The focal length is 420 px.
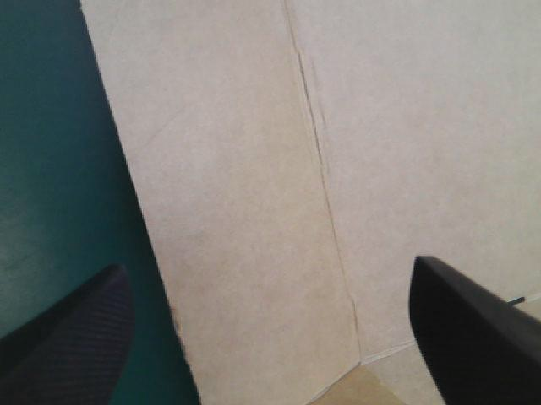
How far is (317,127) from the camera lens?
0.23 m

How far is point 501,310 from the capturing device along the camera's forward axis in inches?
3.40

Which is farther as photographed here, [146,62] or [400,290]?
[400,290]

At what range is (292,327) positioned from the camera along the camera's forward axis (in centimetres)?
23.3

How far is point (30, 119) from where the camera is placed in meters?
0.19

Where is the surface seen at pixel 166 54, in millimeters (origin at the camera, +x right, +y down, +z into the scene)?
(-48, -61, 199)

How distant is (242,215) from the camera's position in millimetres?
219

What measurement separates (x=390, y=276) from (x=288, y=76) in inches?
5.10

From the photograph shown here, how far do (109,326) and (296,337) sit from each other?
148mm

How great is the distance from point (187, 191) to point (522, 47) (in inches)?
8.48

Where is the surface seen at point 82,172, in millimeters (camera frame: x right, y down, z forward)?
(-87, -4, 198)

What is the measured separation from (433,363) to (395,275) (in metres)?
0.14

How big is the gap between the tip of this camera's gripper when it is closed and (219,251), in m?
0.10

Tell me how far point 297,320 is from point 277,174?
83mm

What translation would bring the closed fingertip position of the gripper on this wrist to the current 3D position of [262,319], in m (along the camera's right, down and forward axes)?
(-0.004, 0.043, 0.108)

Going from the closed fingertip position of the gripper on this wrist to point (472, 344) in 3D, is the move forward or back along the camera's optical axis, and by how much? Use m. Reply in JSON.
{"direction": "back", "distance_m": 0.032}

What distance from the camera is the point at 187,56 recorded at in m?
0.20

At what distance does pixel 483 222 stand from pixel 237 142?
16.0 centimetres

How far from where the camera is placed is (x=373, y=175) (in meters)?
0.24

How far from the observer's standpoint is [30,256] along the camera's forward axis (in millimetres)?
196

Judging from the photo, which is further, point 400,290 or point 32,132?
point 400,290

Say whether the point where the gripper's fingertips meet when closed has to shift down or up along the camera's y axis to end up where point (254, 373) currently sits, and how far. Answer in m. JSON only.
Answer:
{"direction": "down", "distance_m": 0.069}

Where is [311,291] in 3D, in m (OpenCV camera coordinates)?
(0.025, 0.062, 0.234)

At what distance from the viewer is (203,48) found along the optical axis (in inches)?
8.11
